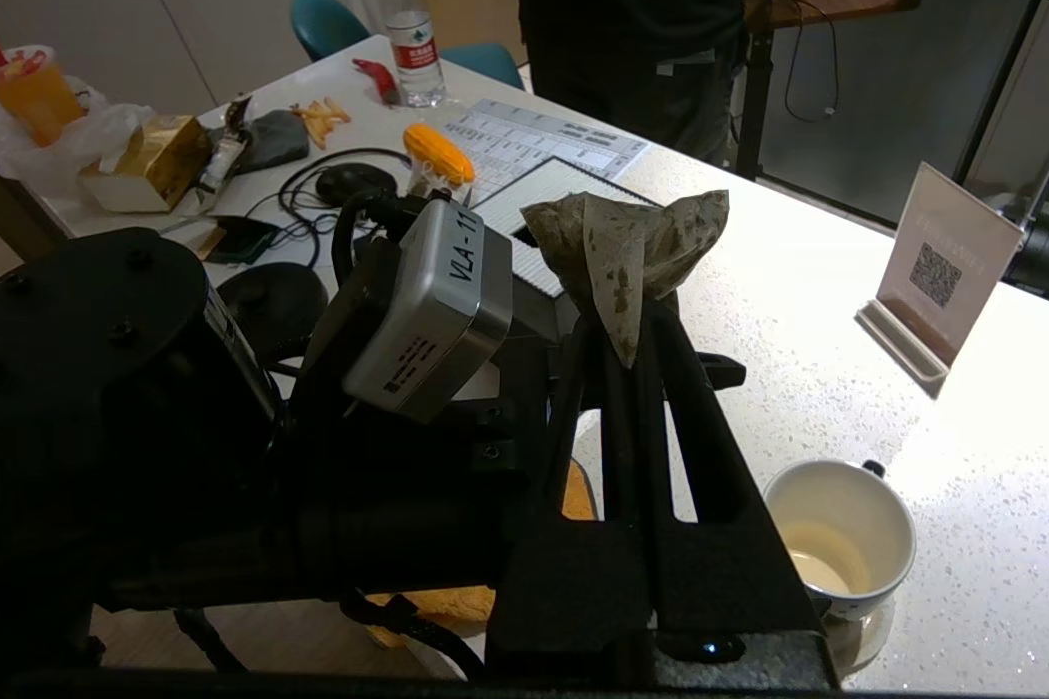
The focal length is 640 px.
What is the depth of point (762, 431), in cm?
55.1
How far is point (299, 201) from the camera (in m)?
0.842
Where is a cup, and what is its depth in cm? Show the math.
Location: (26, 85)
Opposite edges: (7, 111), (57, 64)
Apparent size = √((57 − 7)² + (111 − 64)²) = 69 px
Real size ≈ 8.4 cm
Depth = focal length × real size ÷ apparent size = 640 × 8.4 ÷ 69 = 77.9 cm
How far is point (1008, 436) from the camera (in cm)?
51.6
